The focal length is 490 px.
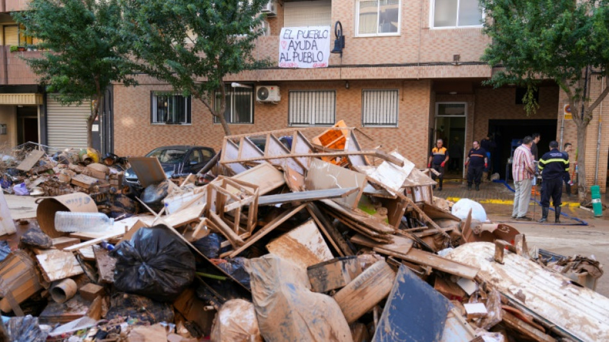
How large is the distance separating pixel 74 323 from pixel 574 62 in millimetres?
12552

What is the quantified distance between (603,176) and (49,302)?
15.5 m

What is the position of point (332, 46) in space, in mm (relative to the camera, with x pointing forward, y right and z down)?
(17047, 972, -4335)

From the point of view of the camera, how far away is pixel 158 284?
14.6ft

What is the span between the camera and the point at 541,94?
1775cm

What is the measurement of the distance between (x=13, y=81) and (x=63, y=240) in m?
19.4

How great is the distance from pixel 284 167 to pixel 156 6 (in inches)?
354

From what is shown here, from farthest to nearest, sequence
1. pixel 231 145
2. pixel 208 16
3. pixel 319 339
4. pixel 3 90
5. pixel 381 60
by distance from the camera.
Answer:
pixel 3 90
pixel 381 60
pixel 208 16
pixel 231 145
pixel 319 339

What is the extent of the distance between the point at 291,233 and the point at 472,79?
12.9m

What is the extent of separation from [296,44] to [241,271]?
13.0m

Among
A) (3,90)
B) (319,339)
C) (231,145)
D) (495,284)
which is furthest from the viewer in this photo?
(3,90)

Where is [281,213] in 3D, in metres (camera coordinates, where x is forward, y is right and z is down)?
(6.01, -0.29, 0.52)

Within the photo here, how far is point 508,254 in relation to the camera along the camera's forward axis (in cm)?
552

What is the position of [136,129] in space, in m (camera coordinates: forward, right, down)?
(19.69, -6.75, -1.68)

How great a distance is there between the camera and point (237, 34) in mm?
14609

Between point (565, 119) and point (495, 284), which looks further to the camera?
point (565, 119)

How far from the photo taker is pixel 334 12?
16.9 metres

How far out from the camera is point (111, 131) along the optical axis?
20.4 m

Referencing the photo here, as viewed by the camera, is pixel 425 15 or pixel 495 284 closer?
pixel 495 284

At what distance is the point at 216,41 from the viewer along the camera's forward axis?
1424 centimetres

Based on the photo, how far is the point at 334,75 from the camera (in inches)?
658

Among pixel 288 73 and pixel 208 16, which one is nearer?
pixel 208 16

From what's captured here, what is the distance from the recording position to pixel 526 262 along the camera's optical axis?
5426mm
